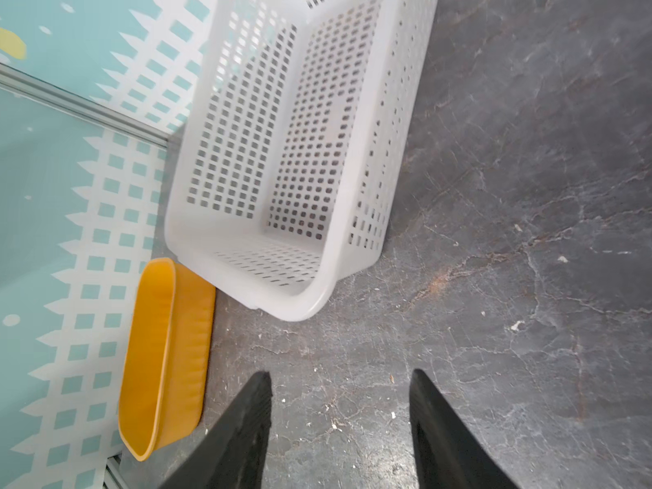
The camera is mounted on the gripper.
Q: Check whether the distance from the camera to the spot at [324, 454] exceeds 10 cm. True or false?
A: True
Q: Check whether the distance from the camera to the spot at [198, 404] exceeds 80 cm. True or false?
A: False
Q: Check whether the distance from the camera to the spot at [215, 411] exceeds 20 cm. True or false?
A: True
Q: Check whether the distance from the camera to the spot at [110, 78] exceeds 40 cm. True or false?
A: True
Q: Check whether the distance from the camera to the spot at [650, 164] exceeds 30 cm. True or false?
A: False
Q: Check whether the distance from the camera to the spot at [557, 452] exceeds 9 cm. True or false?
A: True
